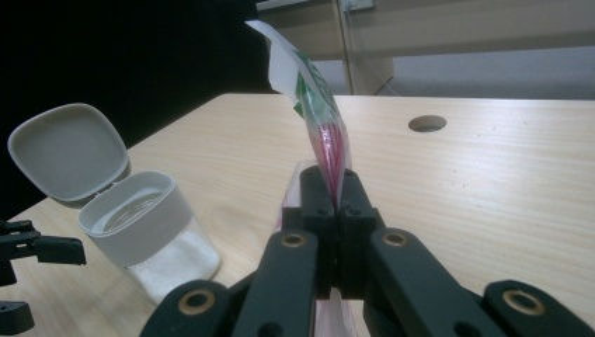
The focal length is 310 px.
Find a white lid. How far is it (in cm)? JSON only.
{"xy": [66, 149], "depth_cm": 25.6}
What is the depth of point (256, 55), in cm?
141.7
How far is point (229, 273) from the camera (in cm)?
29.4
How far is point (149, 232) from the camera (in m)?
0.23
